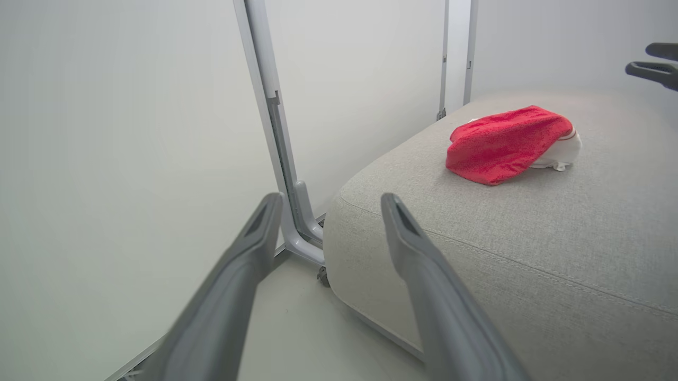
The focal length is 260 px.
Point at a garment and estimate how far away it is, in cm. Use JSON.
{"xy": [502, 142], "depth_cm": 36.0}
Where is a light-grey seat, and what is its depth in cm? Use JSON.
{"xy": [556, 241], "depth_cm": 28.3}
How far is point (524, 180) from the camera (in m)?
0.375
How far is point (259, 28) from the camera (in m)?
0.574
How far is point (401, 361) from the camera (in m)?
0.515
